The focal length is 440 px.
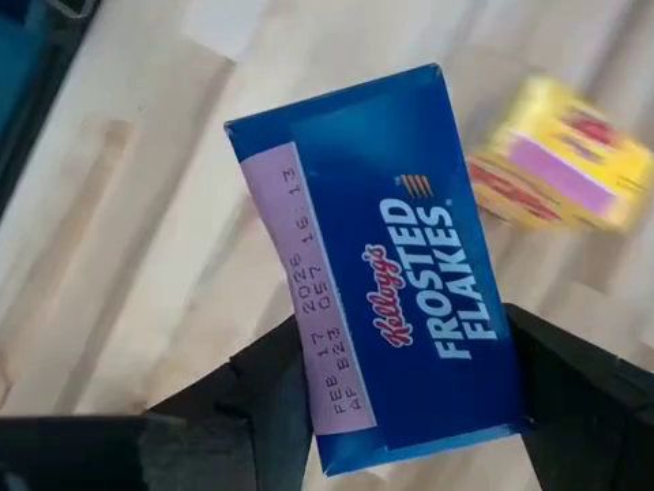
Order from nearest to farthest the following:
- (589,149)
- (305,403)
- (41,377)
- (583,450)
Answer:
(583,450) → (305,403) → (589,149) → (41,377)

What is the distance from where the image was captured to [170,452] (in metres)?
0.044

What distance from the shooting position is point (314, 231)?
8.4 centimetres

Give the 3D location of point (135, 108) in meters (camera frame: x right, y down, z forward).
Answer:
(-0.127, -0.092, 0.311)

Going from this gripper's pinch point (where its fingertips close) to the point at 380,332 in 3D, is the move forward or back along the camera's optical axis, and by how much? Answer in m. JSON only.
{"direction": "back", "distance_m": 0.025}

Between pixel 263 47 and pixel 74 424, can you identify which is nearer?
pixel 74 424

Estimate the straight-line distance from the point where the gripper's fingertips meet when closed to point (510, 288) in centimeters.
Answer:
23.3

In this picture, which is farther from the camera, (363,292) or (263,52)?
(263,52)

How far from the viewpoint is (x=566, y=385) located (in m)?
0.068

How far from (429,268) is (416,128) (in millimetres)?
26

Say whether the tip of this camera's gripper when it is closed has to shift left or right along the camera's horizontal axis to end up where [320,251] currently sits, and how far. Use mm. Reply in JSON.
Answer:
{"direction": "left", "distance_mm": 23}

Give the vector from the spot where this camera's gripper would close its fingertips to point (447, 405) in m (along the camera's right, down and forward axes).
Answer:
(0.001, 0.012, -0.025)

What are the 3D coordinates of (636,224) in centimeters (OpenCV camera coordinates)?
(23.0, -1.6, 30.4)

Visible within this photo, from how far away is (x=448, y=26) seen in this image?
0.982ft

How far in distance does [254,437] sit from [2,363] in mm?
344

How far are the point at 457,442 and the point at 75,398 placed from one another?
1.064 ft

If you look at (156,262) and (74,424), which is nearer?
(74,424)

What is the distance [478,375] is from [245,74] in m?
0.278

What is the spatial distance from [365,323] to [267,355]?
19mm

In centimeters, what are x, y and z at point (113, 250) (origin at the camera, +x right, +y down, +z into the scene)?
(-14.5, 0.3, 31.8)

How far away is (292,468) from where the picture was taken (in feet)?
0.260

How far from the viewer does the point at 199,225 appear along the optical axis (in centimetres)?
31.6

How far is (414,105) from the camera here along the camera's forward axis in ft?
0.262

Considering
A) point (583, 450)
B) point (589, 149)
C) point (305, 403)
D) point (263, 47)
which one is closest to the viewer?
point (583, 450)

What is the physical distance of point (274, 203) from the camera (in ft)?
0.279

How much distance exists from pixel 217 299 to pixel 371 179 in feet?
0.844

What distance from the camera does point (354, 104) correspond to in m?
0.081
